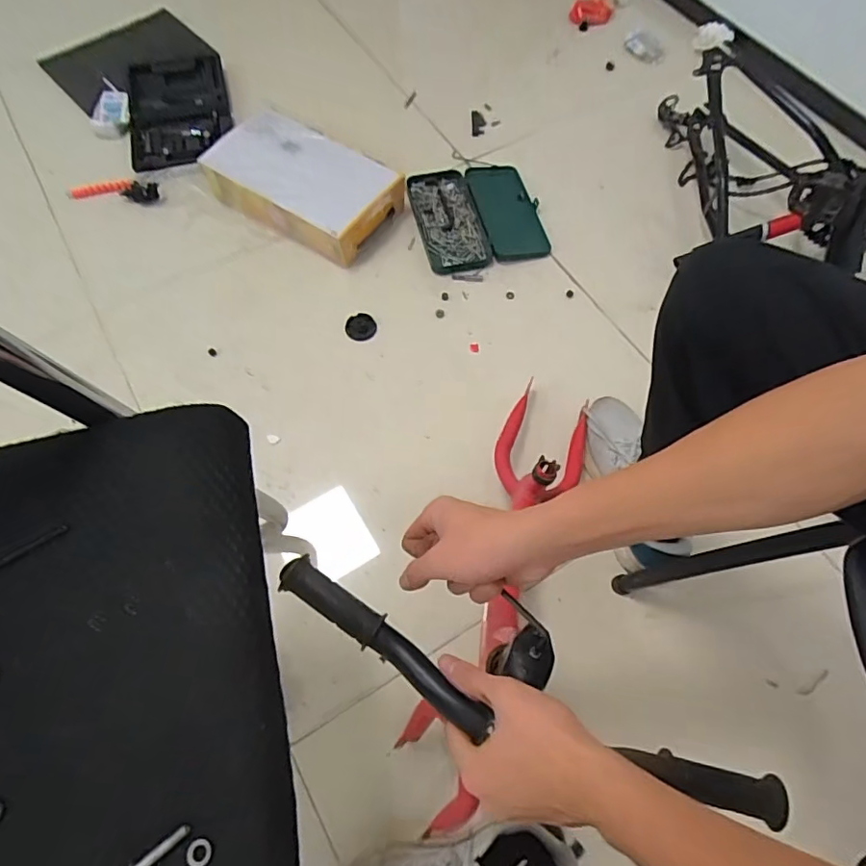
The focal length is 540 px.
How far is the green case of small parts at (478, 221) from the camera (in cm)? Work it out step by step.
Edge pixels: (417, 227), (537, 206)
Actual size: about 24.4 cm
Size in the image = sqrt((537 - 417)^2 + (227 - 206)^2) = 122 px
Distance = focal length * actual size / size in the image = 540 * 24.4 / 122 = 108.0 cm
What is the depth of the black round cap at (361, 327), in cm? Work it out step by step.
Edge pixels: (344, 327), (377, 327)
Actual size: about 6.0 cm
Size in the image = 377 - 344 = 33 px
Distance = focal length * actual size / size in the image = 540 * 6.0 / 33 = 98.2 cm
